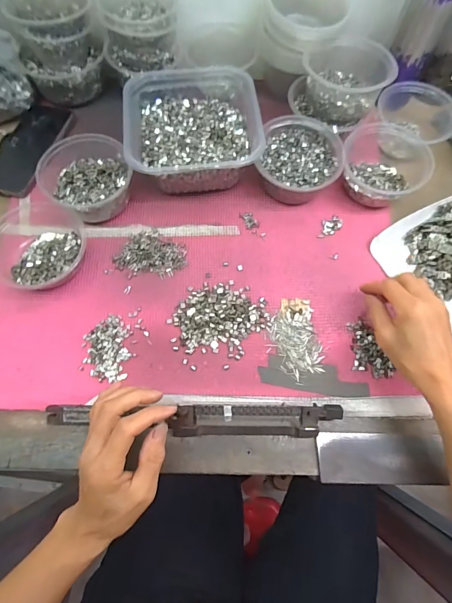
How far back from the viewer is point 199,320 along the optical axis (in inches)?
16.20

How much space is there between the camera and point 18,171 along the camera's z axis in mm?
542

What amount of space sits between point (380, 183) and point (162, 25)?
14.74 inches

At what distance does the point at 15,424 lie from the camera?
382 millimetres

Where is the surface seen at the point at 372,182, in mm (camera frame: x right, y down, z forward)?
(205, -167, 490)

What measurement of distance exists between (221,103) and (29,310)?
379 millimetres

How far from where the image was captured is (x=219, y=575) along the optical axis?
49.8 cm

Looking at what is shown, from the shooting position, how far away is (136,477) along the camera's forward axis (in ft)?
0.993

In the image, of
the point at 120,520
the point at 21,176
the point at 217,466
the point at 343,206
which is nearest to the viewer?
the point at 120,520

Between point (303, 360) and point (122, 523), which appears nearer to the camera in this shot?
point (122, 523)

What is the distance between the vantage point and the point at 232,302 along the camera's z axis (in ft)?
1.381

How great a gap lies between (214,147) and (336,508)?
1.779 ft

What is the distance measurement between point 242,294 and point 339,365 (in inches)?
5.51

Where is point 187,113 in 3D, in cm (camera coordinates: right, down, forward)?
(-5.4, -26.5, 49.2)

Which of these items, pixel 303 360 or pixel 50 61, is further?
pixel 50 61

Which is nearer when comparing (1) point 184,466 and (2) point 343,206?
(1) point 184,466

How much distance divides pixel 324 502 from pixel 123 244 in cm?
46.8

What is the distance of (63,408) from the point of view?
37.5cm

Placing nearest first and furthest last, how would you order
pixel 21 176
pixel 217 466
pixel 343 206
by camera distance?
1. pixel 217 466
2. pixel 343 206
3. pixel 21 176

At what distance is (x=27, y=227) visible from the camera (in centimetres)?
46.8

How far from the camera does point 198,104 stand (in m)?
0.496

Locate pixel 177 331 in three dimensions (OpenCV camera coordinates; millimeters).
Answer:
(-57, 35, 413)

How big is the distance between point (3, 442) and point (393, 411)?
42.4 centimetres
